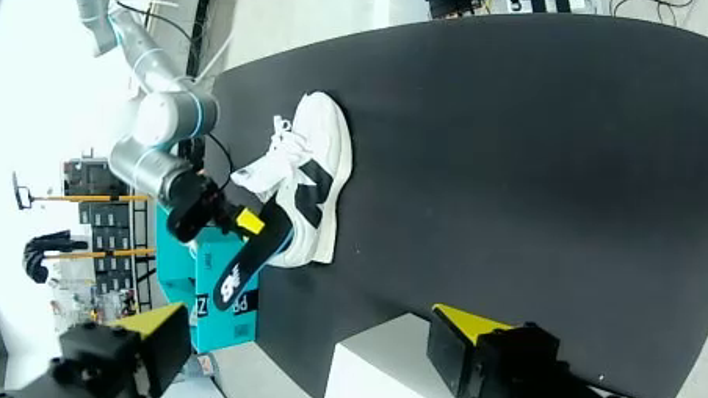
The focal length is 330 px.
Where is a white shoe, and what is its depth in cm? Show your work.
Position in the image: (306, 166)
Edge pixels: (234, 180), (346, 180)
Apparent span = 346 − 234 = 112 px
Physical span ≈ 17.0 cm
Depth = focal length × physical span ÷ apparent span = 330 × 17.0 ÷ 112 = 50.1 cm
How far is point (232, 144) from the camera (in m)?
0.848
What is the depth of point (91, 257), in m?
2.487
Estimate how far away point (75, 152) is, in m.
2.655
